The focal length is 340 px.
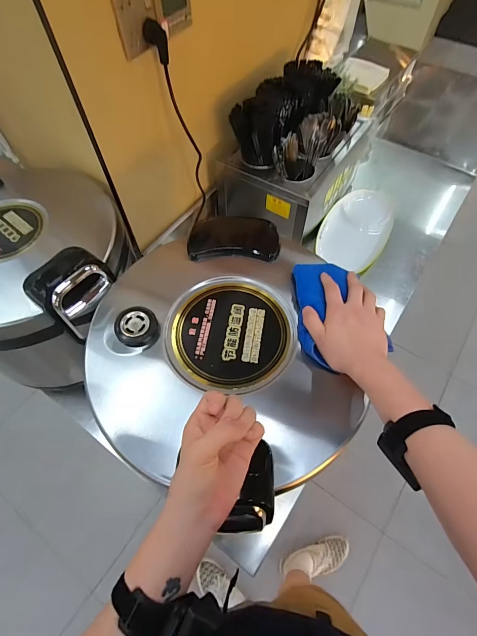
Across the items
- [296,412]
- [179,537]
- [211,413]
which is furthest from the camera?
[296,412]

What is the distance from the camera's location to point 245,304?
53.6 centimetres

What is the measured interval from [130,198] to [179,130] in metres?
0.20

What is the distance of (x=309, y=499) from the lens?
1.32 metres

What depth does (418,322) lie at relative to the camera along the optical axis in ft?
5.82

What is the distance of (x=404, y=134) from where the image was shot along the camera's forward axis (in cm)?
133.5

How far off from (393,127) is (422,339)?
100.7cm

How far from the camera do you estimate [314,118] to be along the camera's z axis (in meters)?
0.94

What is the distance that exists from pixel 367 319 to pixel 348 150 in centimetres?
68.3

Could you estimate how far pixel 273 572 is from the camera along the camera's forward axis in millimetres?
1233

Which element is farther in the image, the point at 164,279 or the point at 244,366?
the point at 164,279

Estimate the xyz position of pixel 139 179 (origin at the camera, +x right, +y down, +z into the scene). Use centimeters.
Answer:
(-23.0, -32.2, 78.5)

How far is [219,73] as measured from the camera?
823 millimetres

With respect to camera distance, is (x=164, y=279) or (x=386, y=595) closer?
(x=164, y=279)

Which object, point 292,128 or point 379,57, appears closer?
point 292,128

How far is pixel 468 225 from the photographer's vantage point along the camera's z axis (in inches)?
82.88

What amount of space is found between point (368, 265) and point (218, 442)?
833 millimetres

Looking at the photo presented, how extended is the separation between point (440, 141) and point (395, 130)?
0.17 meters

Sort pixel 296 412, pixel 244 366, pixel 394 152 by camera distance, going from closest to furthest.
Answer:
pixel 244 366, pixel 296 412, pixel 394 152

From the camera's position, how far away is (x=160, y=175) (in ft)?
2.73

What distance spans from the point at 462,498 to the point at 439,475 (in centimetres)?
2.5

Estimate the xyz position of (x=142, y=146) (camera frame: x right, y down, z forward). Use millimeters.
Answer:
(-210, -377, 741)

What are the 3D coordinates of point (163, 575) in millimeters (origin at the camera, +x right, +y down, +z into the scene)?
(-71, 244, 320)
